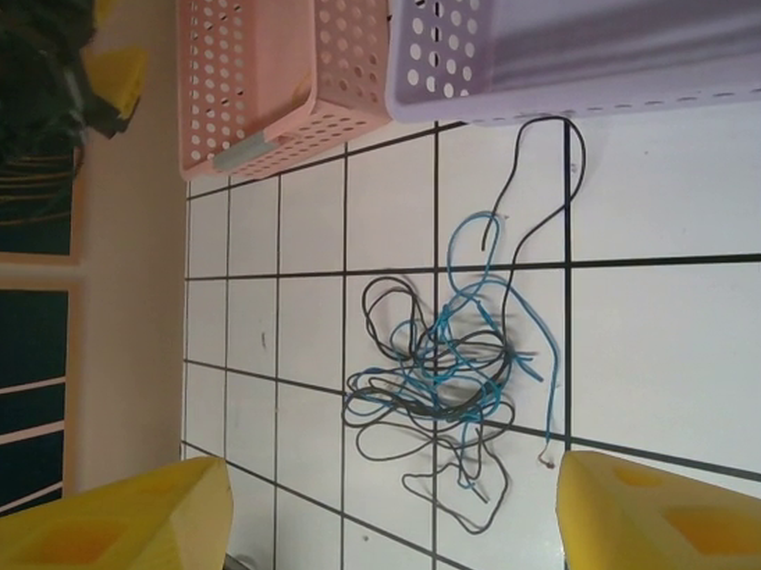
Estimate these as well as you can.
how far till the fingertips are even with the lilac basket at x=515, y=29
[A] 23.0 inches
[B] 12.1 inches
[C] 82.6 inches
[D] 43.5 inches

[B] 12.1 inches

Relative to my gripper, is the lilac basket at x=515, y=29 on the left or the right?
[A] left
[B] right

[B] right

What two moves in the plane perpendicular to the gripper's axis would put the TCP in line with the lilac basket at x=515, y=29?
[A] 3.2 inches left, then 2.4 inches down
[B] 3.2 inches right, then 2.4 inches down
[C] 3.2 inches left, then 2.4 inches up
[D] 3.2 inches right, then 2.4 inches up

[D] 3.2 inches right, then 2.4 inches up

